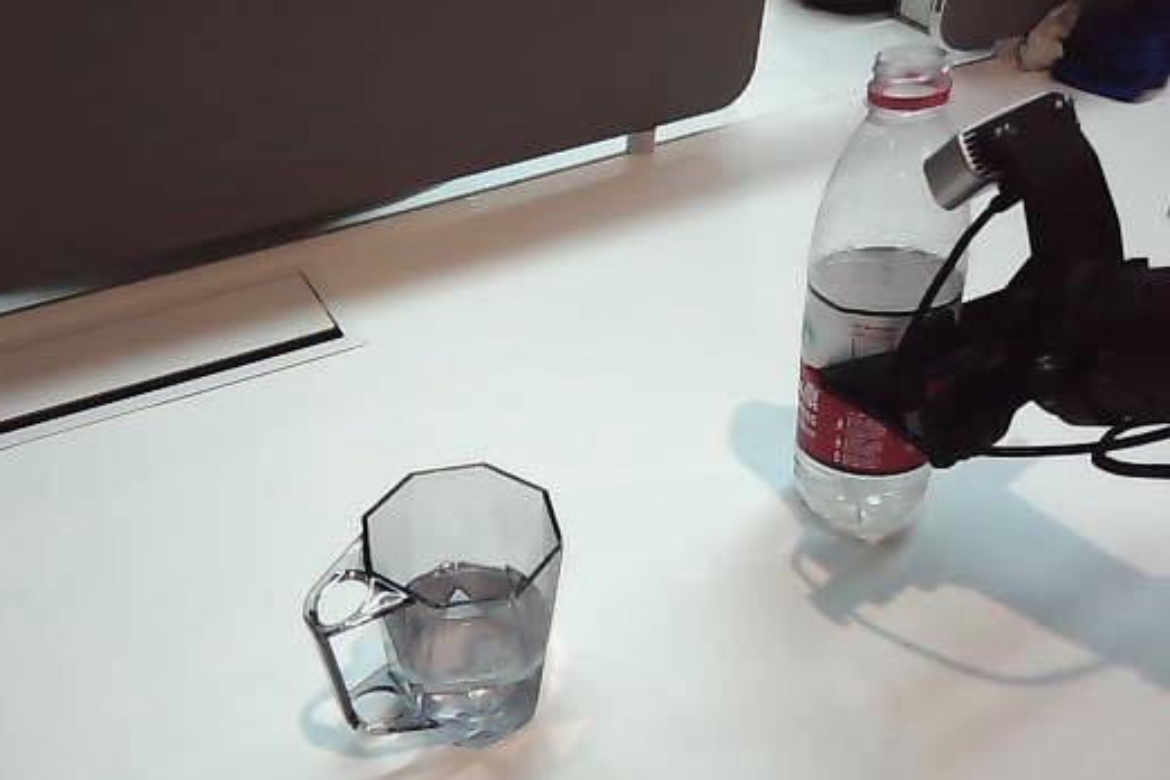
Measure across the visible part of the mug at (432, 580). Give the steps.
Actual size ≈ 11.3 cm
Opposite edges: (416, 728), (446, 467)
Apparent size = √((446 − 416)² + (728 − 467)²) = 263 px
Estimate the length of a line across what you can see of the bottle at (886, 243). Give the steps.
Actual size ≈ 22.8 cm
Opposite edges: (844, 531), (916, 46)
Apparent size = √((916 − 844)² + (531 − 46)²) = 490 px
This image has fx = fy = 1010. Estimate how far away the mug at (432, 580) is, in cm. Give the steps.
Depth = focal length × actual size ÷ apparent size = 1010 × 11.3 ÷ 263 = 43.4 cm
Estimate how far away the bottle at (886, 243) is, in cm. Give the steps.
Depth = focal length × actual size ÷ apparent size = 1010 × 22.8 ÷ 490 = 47.0 cm
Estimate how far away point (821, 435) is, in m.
0.497
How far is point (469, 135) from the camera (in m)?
0.767
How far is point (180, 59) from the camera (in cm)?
64.1
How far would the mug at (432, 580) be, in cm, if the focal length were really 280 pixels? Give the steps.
Depth = focal length × actual size ÷ apparent size = 280 × 11.3 ÷ 263 = 12.0 cm
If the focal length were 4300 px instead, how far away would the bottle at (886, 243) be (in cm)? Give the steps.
Depth = focal length × actual size ÷ apparent size = 4300 × 22.8 ÷ 490 = 200.1 cm
